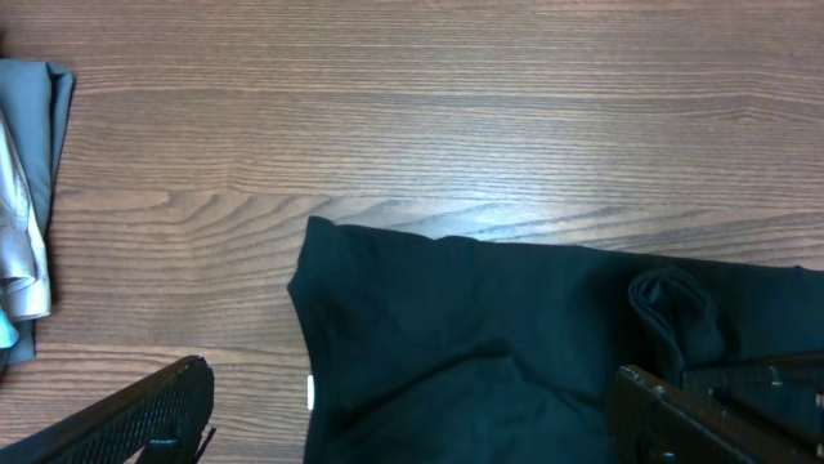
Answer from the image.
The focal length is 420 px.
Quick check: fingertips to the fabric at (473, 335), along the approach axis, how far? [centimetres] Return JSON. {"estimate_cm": 18.1}
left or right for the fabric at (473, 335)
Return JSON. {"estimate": "right"}
